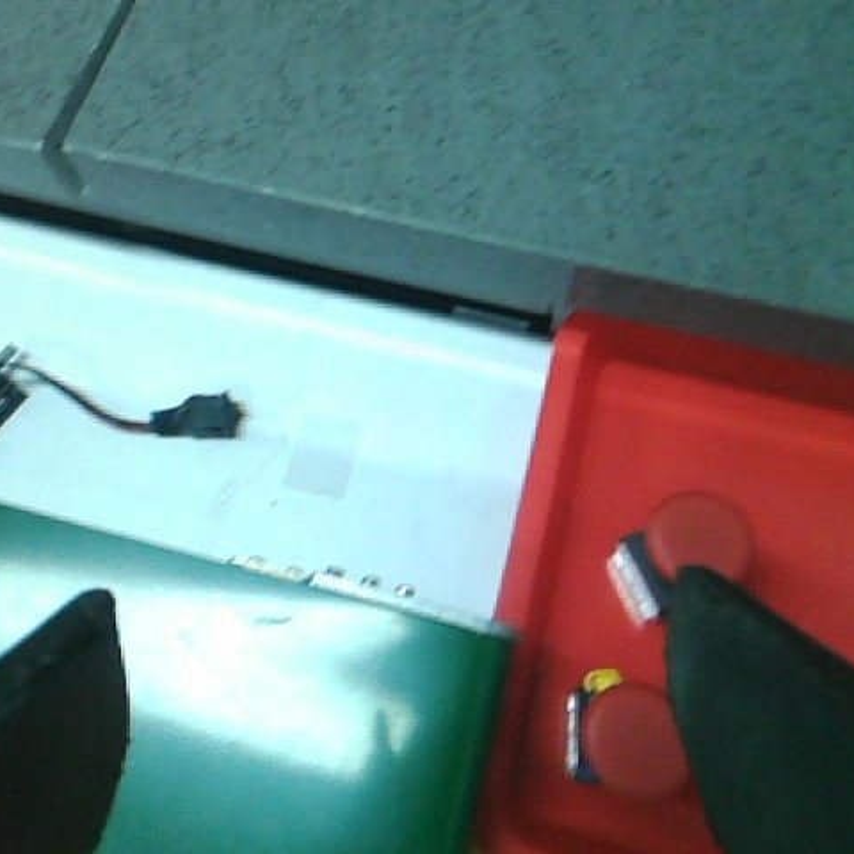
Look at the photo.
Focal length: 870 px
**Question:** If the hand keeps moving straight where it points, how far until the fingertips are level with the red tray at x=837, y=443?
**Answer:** ~277 mm

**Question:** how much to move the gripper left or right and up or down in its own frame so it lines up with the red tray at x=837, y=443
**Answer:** right by 202 mm; down by 87 mm

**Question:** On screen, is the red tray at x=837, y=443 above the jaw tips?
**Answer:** yes

